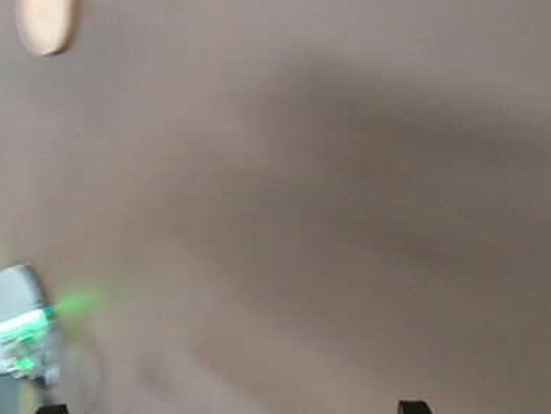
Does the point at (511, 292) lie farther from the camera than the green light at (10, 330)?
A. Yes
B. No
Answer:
B
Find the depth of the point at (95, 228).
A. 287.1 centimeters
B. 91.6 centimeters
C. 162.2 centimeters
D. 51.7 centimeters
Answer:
B
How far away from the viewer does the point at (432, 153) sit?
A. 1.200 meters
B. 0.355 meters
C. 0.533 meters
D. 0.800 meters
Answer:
C
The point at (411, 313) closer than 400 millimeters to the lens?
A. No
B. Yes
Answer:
A
